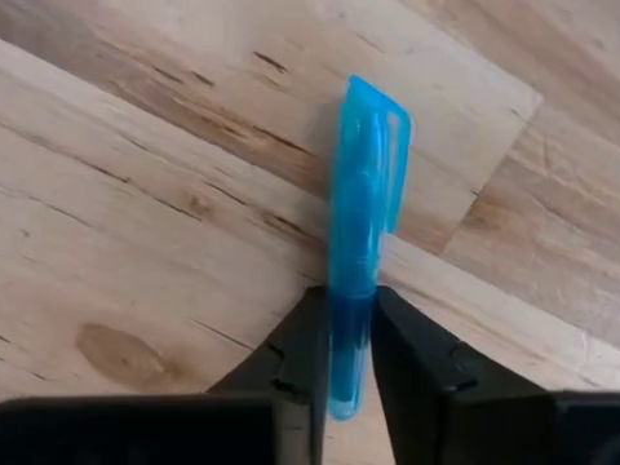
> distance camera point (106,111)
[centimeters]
Looks like 7.1 cm.
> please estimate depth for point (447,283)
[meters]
Around 0.086 m.
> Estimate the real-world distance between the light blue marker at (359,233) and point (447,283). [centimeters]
2.3 cm
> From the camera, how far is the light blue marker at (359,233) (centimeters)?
That's 7.9 cm.
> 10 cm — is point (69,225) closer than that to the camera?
Yes.
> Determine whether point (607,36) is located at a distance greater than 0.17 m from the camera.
No.
